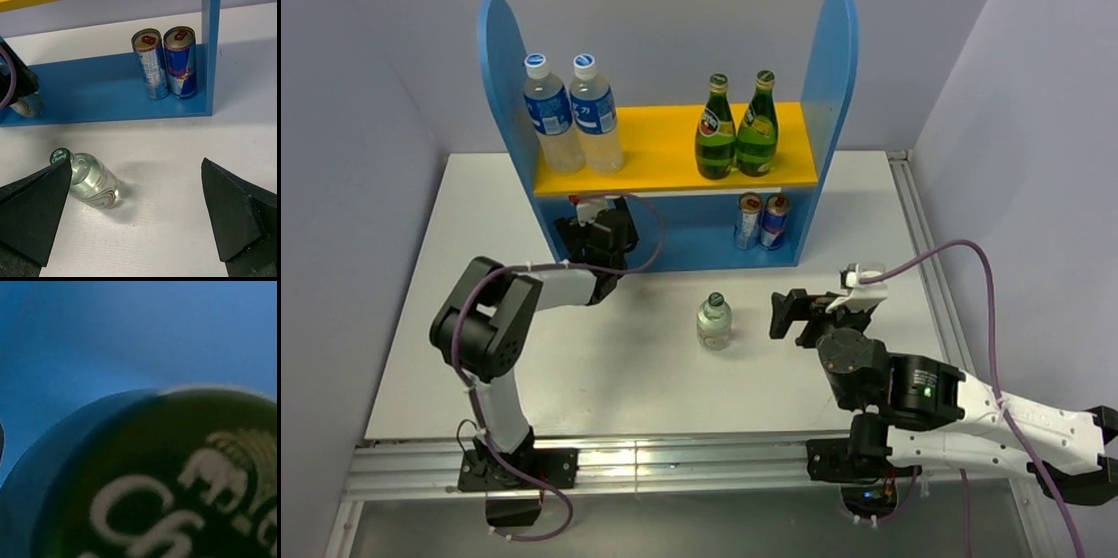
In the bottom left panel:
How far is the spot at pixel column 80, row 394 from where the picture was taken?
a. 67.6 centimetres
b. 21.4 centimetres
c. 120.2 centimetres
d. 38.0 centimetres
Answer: b
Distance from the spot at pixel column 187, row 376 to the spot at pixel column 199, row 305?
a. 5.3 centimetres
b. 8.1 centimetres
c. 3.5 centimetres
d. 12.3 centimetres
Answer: c
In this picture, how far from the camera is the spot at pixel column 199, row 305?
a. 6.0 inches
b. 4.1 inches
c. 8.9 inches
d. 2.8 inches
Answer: c
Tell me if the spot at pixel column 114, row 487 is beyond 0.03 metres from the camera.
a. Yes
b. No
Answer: a
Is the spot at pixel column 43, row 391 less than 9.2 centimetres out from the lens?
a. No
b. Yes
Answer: a
